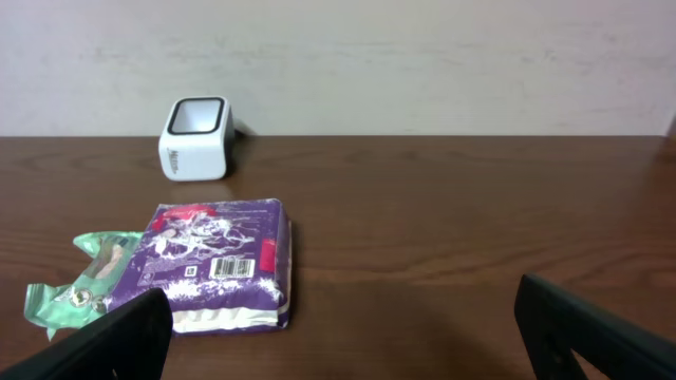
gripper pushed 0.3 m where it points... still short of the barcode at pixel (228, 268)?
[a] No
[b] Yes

a

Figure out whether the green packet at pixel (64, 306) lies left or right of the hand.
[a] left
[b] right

a

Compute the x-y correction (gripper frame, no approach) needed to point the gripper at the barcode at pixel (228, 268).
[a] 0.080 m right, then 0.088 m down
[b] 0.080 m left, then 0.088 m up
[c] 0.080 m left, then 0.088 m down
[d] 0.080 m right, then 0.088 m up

c

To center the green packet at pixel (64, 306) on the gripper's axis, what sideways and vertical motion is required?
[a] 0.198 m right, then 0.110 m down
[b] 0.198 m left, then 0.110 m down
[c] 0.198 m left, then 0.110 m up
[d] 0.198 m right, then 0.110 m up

b

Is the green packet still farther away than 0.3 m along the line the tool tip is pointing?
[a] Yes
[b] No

b

